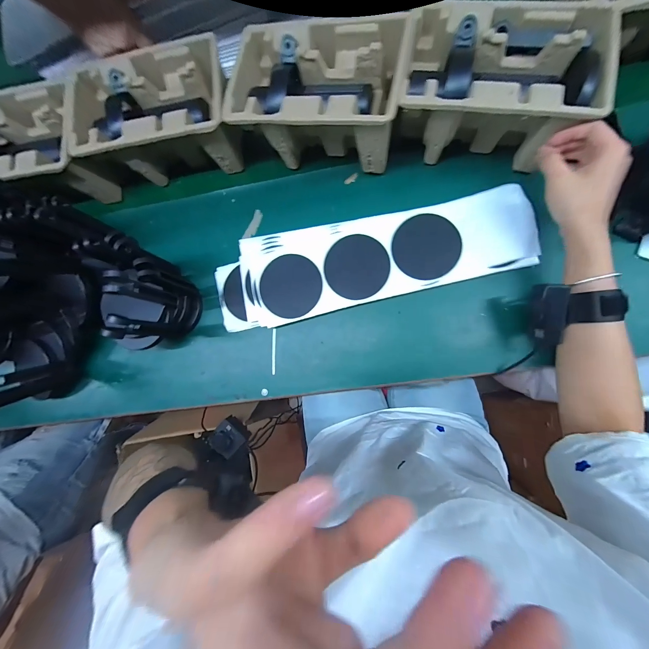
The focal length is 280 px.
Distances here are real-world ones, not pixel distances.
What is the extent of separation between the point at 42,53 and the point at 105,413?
1.993ft

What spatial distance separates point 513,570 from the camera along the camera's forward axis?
184 mm

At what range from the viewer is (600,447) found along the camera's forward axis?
0.872 ft

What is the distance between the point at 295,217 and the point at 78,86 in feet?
1.19

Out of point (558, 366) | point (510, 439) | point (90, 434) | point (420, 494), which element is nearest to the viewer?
point (420, 494)

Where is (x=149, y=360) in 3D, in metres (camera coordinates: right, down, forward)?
(-0.281, 0.058, 0.441)

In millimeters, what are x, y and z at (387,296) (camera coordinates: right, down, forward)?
(89, -40, 393)

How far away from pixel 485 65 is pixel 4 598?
4.175 ft

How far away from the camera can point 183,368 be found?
1.432 ft

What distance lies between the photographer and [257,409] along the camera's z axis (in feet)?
3.10

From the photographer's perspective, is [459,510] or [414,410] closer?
[459,510]

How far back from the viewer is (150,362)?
0.44 meters

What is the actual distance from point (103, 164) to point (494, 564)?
26.08 inches

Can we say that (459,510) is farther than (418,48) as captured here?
No

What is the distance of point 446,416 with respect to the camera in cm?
50.1

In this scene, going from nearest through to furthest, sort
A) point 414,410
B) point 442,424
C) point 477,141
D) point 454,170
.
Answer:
point 477,141, point 454,170, point 442,424, point 414,410

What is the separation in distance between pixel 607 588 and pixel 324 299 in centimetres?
34.9

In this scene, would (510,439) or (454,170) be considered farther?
(510,439)

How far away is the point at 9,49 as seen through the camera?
44.5cm

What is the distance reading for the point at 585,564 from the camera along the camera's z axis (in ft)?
0.58

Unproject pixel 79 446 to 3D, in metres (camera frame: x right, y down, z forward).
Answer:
(-0.640, 0.319, 0.720)

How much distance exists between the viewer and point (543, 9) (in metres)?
0.32

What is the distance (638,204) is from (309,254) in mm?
444
